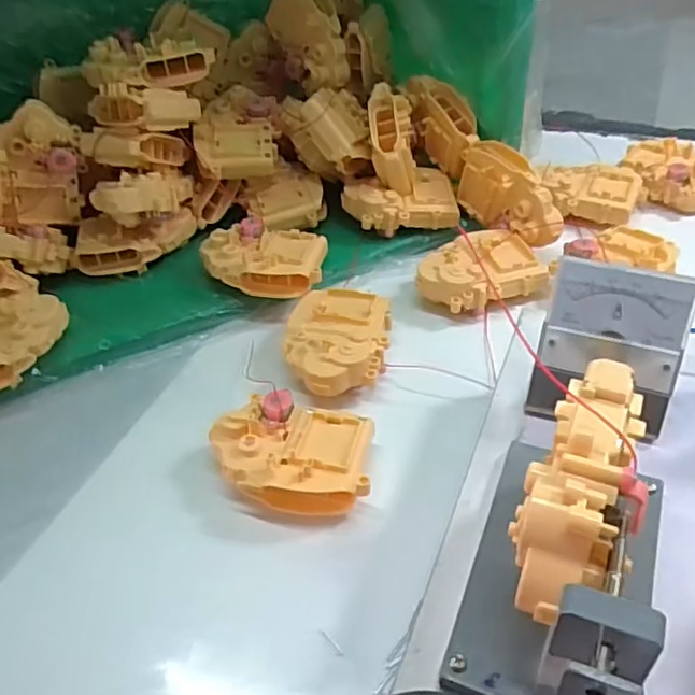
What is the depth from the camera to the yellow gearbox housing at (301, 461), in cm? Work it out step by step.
Edge pixels: (208, 436), (373, 436)
Real span across the line of sight ≈ 10.0 cm
Span in pixels = 373 - 208 = 165 px
Focal length ≈ 660 px
Depth = focal length * real span / span in pixels = 660 * 10.0 / 165 = 40.0 cm
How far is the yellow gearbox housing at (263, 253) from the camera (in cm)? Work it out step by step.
Edge pixels: (200, 244), (321, 275)
Real span across the line of sight ≈ 9.8 cm
Span in pixels = sqrt((321 - 200)^2 + (275 - 244)^2) = 125 px
Depth = focal length * real span / span in pixels = 660 * 9.8 / 125 = 51.7 cm
